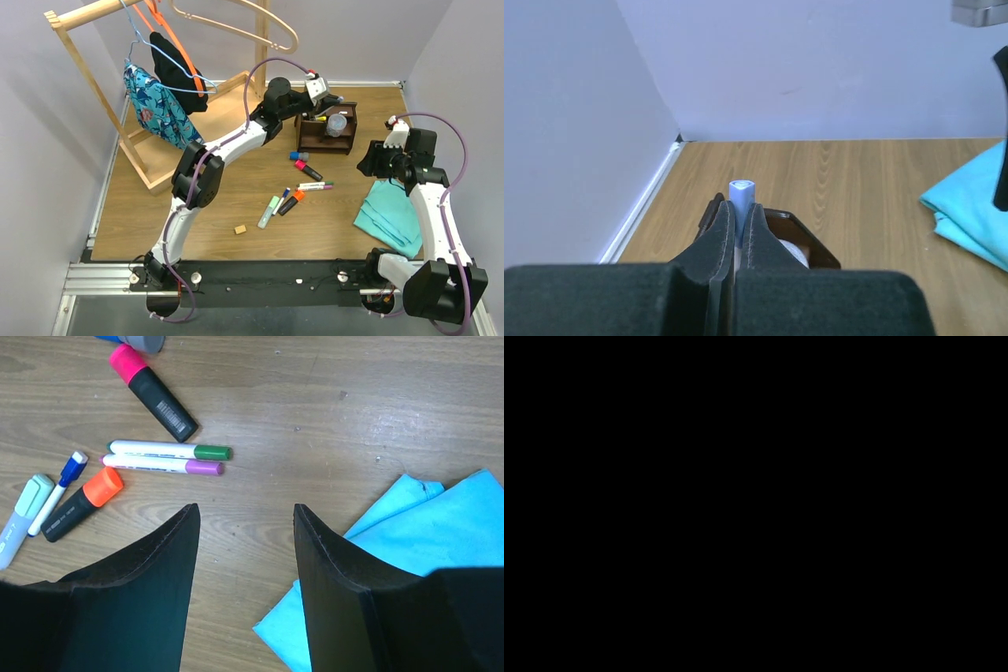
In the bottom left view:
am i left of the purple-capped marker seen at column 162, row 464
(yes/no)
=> No
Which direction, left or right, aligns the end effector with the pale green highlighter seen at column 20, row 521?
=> Left
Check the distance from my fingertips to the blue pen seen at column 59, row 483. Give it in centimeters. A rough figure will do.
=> 27 centimeters
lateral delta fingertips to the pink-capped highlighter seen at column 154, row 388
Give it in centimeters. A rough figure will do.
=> Left: 9 centimeters
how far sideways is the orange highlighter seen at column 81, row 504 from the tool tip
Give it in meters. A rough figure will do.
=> Left: 0.17 meters
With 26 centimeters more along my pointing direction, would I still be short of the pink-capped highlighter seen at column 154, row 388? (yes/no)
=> No
